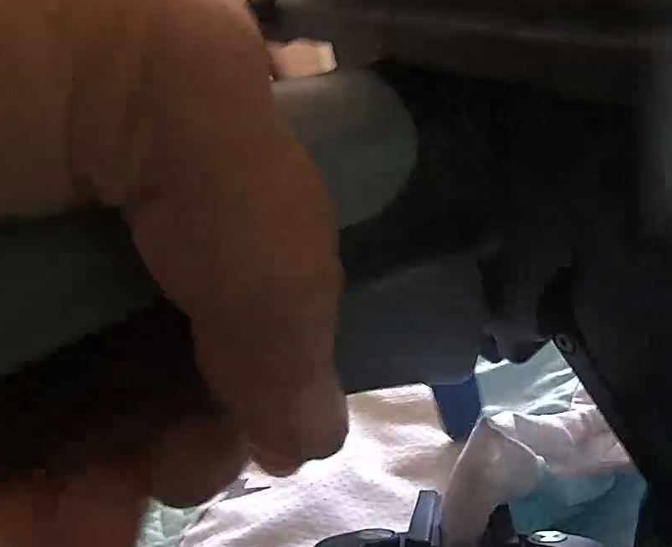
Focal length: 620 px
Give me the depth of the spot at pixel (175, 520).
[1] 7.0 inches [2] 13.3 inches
2
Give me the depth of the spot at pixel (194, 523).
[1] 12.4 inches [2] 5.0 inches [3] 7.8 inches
1
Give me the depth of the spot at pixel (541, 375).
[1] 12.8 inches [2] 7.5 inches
1
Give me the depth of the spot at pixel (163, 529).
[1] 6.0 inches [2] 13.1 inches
2
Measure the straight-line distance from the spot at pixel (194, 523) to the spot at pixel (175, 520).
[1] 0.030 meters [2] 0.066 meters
1
